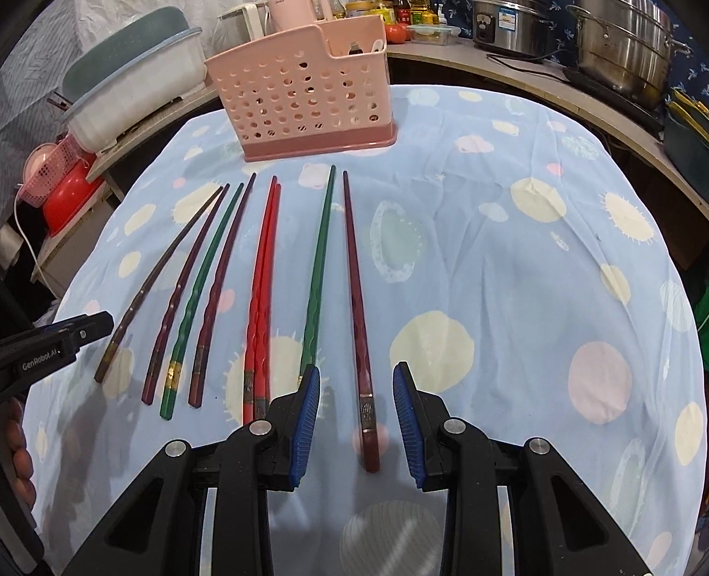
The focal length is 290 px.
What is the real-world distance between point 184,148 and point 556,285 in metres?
0.532

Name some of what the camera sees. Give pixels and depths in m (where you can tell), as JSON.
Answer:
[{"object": "rice cooker", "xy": [507, 19]}, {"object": "green chopstick", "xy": [317, 273], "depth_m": 0.187}, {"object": "pink perforated utensil holder", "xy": [304, 102], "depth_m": 0.242}]

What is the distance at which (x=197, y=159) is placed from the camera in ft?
1.133

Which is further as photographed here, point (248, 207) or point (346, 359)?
point (248, 207)

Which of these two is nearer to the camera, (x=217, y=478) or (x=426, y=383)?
(x=217, y=478)

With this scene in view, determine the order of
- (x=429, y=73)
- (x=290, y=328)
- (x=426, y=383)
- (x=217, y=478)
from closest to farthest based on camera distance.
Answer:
(x=217, y=478) → (x=426, y=383) → (x=290, y=328) → (x=429, y=73)

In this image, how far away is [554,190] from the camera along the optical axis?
19.8 cm

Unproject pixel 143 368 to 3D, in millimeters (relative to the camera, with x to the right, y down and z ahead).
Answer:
(-158, 58, 166)

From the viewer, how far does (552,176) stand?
0.690 feet

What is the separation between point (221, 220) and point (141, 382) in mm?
162

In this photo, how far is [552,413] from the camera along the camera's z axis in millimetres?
114

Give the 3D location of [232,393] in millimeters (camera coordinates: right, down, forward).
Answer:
(-72, 61, 150)

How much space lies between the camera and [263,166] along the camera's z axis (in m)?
0.288

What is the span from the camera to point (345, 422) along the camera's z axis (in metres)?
0.134

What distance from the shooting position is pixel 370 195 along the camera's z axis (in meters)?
0.227

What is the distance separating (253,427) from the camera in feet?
0.245

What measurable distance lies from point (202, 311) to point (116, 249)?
0.207 meters

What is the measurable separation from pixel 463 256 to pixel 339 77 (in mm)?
202
